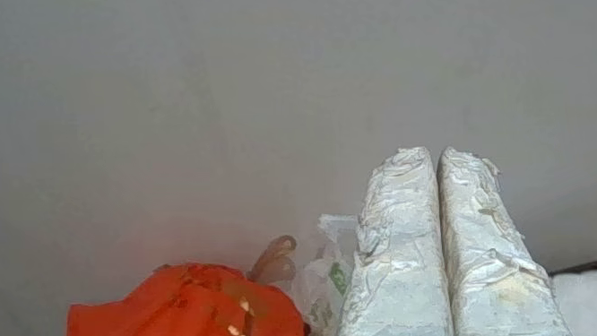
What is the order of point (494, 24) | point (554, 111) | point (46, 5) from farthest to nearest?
1. point (554, 111)
2. point (494, 24)
3. point (46, 5)

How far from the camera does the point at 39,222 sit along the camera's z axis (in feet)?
2.236

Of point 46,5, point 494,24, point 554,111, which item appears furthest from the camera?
point 554,111

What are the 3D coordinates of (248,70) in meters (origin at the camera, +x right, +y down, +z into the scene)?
(-0.049, -0.099, 0.614)

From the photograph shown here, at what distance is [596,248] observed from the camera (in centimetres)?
87.7

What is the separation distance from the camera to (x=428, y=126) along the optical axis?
0.688 meters

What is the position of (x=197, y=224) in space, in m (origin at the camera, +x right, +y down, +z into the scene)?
(-0.118, 0.069, 0.715)

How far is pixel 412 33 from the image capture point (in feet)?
2.022

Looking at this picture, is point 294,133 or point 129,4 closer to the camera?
point 129,4

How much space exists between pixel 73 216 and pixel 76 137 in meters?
0.103

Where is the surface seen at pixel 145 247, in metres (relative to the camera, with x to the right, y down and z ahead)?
(-0.181, 0.097, 0.725)

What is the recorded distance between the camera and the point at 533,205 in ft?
2.605

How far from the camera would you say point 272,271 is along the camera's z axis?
2.443ft

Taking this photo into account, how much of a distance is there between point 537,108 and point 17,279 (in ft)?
2.153

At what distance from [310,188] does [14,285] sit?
36.4 centimetres

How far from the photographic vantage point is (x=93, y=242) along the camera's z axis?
2.321ft

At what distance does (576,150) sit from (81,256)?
0.644 m

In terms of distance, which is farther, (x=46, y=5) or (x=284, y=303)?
(x=284, y=303)

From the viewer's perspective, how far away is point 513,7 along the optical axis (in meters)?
0.614

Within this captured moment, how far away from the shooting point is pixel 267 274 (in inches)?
29.39

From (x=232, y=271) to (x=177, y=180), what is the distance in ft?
0.410

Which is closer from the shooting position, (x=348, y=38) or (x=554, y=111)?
(x=348, y=38)

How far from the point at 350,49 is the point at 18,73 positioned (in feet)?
1.033
